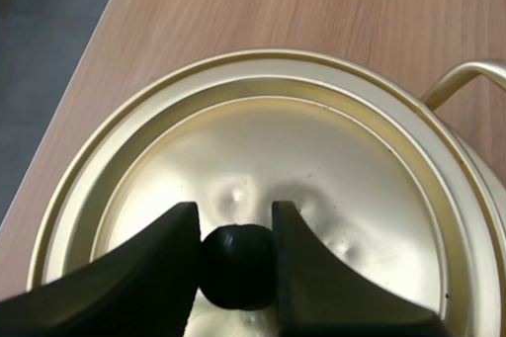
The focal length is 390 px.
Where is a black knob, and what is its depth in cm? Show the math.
Position in the image: (238, 268)
Edges: (237, 225), (237, 309)
Apparent size = 309 - 225 = 84 px
Physical size ≈ 2.5 cm
Depth = focal length × physical size / apparent size = 390 × 2.5 / 84 = 11.6 cm
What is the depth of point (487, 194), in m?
0.121
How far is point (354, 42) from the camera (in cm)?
24.7
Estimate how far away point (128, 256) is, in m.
0.085
